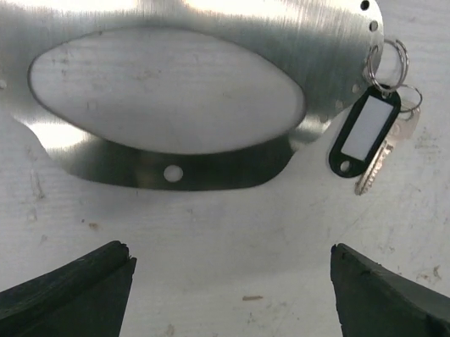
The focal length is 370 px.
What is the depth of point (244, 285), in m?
0.211
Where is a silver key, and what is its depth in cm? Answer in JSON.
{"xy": [401, 131], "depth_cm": 18.9}
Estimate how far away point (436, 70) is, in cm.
17.8
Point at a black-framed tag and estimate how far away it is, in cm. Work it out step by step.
Position in the image: (376, 107)
Endpoints: (340, 175), (383, 96)
Apparent size = sqrt((383 - 340)^2 + (175 - 96)^2) = 90 px
True size: about 4.4 cm
Depth = focal length * true size / apparent size = 370 * 4.4 / 90 = 18.1 cm
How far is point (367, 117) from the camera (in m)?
0.180
